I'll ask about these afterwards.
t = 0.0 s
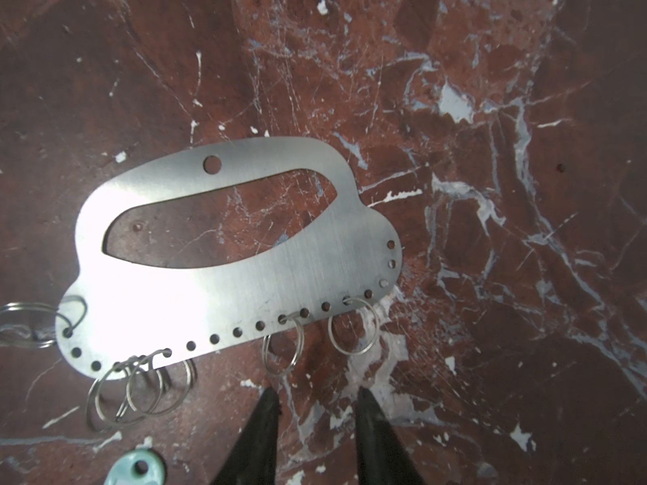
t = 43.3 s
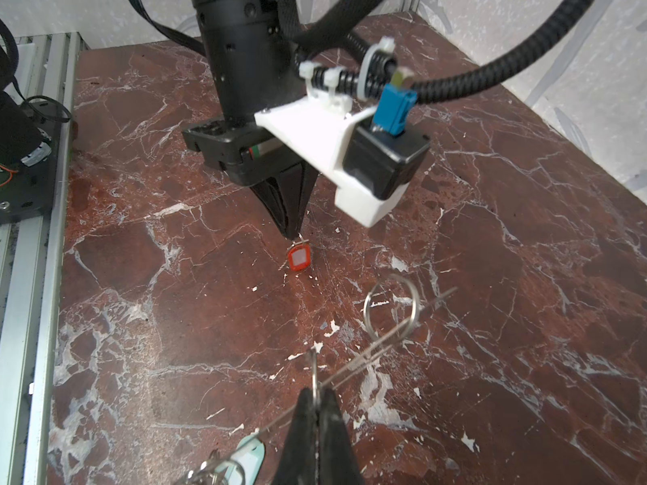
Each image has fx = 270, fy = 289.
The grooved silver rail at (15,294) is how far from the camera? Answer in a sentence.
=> The distance from the camera to the grooved silver rail at (15,294) is 253 mm.
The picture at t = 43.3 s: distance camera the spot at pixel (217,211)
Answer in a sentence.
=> Relative to the camera, the spot at pixel (217,211) sits at a depth of 322 mm.
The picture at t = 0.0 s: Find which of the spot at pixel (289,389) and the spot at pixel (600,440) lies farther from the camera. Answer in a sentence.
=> Between the spot at pixel (289,389) and the spot at pixel (600,440), the one lying at greater depth is the spot at pixel (600,440).
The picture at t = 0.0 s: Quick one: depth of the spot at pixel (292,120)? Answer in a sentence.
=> In camera coordinates, the spot at pixel (292,120) has a depth of 128 mm.
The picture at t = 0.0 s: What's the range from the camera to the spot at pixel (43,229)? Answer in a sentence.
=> The depth at the spot at pixel (43,229) is 112 mm.
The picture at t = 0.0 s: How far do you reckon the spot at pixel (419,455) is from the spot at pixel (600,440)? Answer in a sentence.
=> Between the spot at pixel (419,455) and the spot at pixel (600,440), the distance is 96 mm.
